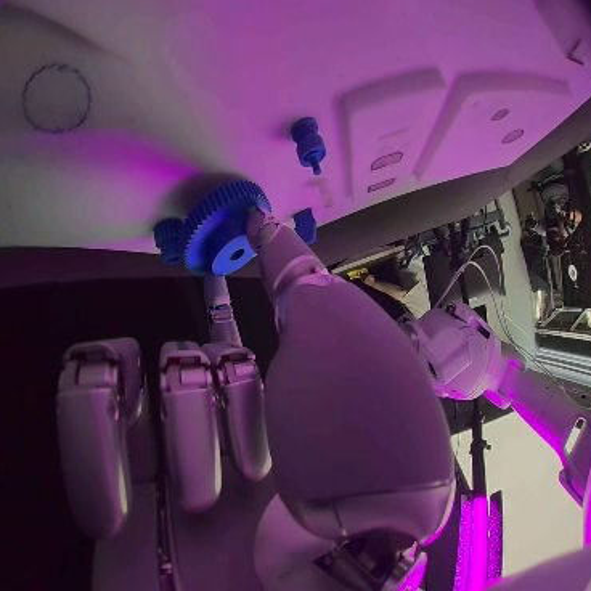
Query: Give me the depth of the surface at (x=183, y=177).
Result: Roughly 95 mm
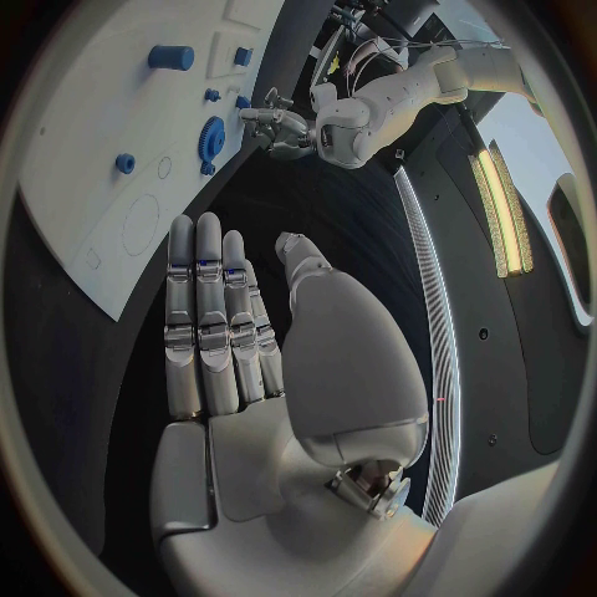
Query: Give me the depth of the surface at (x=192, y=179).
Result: Roughly 212 mm
